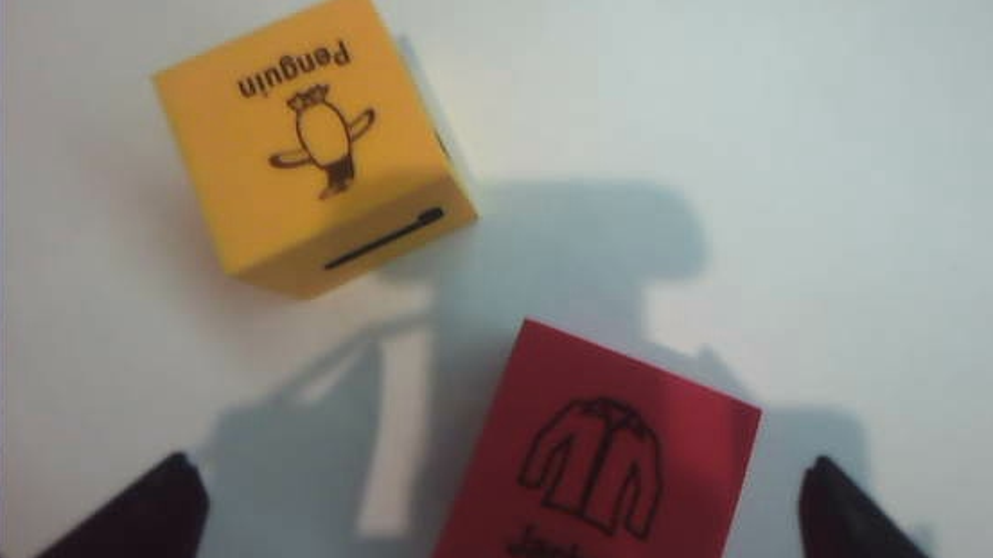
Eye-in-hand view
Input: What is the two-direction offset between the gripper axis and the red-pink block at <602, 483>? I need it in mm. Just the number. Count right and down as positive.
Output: [12, 51]
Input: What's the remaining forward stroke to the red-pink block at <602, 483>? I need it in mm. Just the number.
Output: 39
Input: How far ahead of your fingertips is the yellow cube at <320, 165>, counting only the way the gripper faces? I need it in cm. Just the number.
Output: 8.6
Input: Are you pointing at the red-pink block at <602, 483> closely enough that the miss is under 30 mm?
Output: no
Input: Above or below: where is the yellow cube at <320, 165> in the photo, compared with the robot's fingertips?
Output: above
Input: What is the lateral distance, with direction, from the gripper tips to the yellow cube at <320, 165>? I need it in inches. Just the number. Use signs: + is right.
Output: -1.9
